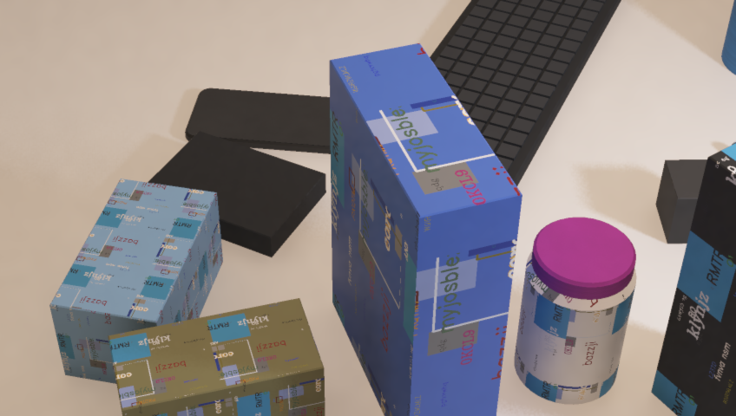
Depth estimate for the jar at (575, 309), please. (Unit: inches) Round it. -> Around 31 inches.
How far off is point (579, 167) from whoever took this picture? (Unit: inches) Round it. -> Around 41 inches.
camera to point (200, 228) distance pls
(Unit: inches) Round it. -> Around 35 inches.
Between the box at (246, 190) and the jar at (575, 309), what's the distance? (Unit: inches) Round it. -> Around 12 inches.
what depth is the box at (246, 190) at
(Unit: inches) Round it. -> Around 39 inches.
